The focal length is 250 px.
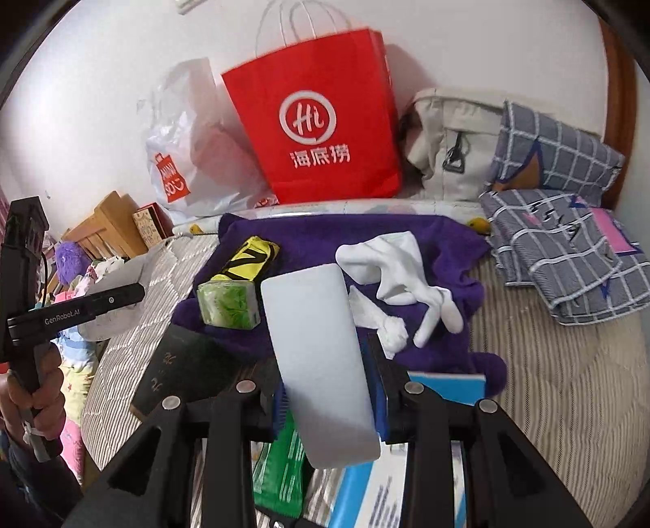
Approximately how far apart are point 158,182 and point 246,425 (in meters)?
0.541

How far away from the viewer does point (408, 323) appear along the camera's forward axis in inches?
9.49

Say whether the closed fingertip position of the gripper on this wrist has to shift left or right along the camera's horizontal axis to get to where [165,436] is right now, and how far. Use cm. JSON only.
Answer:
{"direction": "left", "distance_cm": 4.8}

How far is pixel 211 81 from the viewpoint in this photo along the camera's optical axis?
30.1 cm

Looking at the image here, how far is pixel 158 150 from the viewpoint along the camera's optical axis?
0.339m

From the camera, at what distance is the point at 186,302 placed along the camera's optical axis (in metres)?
0.299

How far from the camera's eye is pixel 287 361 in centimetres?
9.0

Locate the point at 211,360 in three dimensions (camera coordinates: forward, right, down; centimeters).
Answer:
(22.2, -11.9, 8.5)

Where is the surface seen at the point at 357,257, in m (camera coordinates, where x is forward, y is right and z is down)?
(0.245, 0.027, -0.018)

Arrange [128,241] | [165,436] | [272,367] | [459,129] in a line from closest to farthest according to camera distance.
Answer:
1. [165,436]
2. [272,367]
3. [459,129]
4. [128,241]

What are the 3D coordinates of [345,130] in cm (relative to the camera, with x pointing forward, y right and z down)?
(31.1, 2.1, -20.5)

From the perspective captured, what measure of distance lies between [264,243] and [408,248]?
0.664 feet

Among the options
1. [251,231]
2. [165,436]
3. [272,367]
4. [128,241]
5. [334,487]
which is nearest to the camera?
[165,436]

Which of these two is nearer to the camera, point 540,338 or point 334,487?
point 334,487

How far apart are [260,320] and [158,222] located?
72.7 cm

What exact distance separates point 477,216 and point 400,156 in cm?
15.0

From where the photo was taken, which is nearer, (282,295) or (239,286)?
(282,295)

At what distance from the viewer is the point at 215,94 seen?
0.320m

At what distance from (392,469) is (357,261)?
187 mm

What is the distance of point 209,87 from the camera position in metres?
0.303

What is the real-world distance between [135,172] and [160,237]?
259 mm

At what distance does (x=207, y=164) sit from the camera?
1.186 ft

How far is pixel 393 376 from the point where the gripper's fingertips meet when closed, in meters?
0.050

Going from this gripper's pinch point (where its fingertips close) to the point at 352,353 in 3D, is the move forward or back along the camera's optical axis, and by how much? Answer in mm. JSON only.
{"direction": "back", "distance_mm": 39}

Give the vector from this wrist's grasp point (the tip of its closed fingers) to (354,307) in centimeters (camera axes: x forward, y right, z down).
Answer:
(12.8, 2.4, -0.4)

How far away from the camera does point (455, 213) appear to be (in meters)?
0.288

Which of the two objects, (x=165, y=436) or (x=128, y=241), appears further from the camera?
(x=128, y=241)
